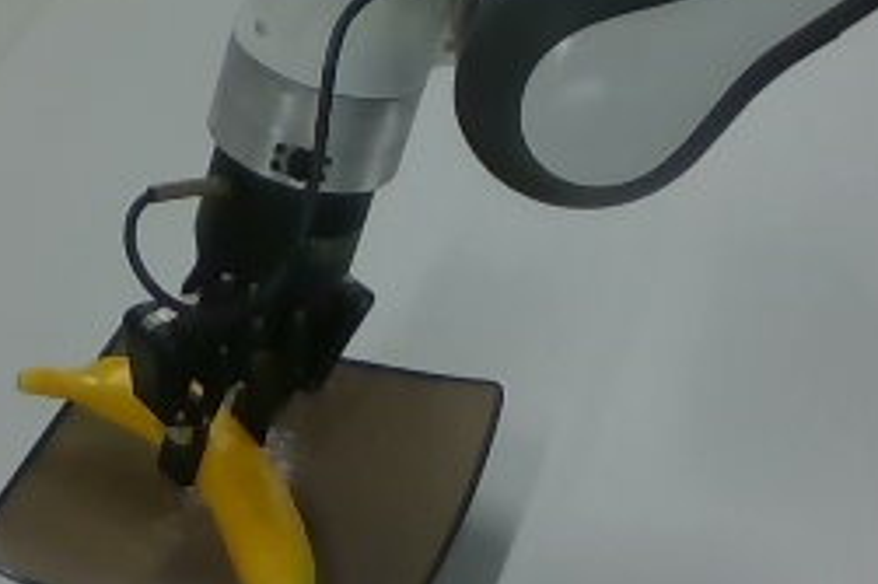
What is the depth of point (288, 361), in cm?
99.8
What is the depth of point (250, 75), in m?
0.893
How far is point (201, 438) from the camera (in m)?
1.002
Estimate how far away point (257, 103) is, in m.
0.894
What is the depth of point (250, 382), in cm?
103.0
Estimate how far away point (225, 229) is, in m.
0.935
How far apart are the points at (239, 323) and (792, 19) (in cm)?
29.2
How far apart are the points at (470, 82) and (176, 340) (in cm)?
20.4
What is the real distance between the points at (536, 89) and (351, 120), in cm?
11.8
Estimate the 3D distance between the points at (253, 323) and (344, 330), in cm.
7.4
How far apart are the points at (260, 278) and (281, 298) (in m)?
0.044
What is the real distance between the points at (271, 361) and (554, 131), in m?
0.254
